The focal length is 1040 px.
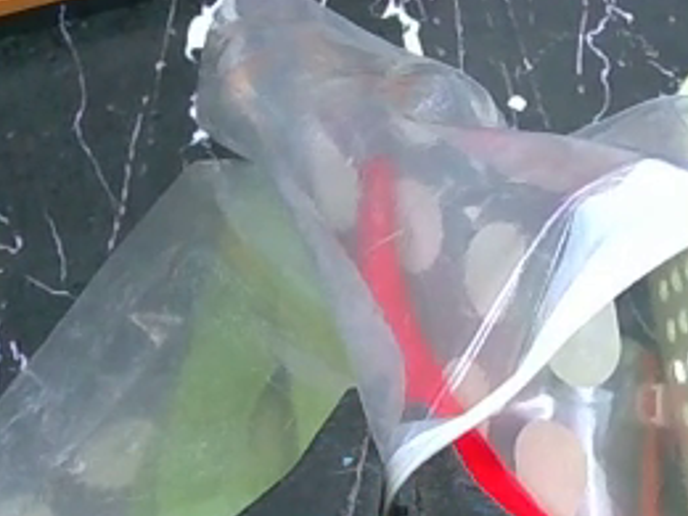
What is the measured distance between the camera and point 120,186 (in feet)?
1.284

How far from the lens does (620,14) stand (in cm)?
41.5

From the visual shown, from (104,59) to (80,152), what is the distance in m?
0.038

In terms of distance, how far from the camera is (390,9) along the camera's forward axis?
41.3cm

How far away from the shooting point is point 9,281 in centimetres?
38.1

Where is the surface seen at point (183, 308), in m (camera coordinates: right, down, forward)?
(-0.057, 0.018, 0.379)

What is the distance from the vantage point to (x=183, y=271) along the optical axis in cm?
38.2

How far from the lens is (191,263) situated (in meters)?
0.383

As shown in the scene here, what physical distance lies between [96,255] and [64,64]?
0.253ft

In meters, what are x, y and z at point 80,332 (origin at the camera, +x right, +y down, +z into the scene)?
(-0.094, 0.027, 0.377)

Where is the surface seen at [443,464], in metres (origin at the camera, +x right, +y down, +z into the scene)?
(0.011, 0.022, 0.112)

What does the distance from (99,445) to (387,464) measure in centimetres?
27.2

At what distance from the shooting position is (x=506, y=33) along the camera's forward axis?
411mm

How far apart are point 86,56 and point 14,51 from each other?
0.027 metres

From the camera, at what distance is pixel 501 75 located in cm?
40.6

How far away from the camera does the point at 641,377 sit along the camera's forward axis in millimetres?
372
